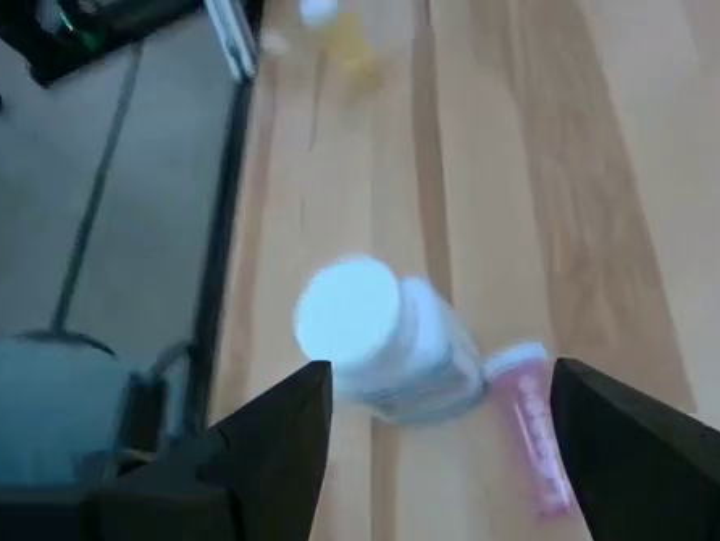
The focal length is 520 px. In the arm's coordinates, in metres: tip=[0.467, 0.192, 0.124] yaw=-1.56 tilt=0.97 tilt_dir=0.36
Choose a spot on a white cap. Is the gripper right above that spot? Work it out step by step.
White cap: at (347, 307)
Where the gripper would land: (560, 480)
Offset right in the image: about -0.045 m
Offset up in the image: about 0.043 m
Image right, in the arm's axes = (cos(yaw), sin(yaw)) = (cos(-1.56), sin(-1.56)) = (0.011, -1.000)
Image up, in the arm's axes = (-sin(yaw), cos(yaw)) = (1.000, 0.011)
Move = offset right * image right + offset up * image up = -0.045 * (0.011, -1.000) + 0.043 * (1.000, 0.011) = (0.043, 0.045) m
Goal = tip + move = (0.467, 0.192) + (0.043, 0.045) = (0.510, 0.237) m
Distance to move = sqrt(0.043^2 + 0.045^2) = 0.062 m
Lined up (within 0.02 m)? 0.062 >= 0.02, so no
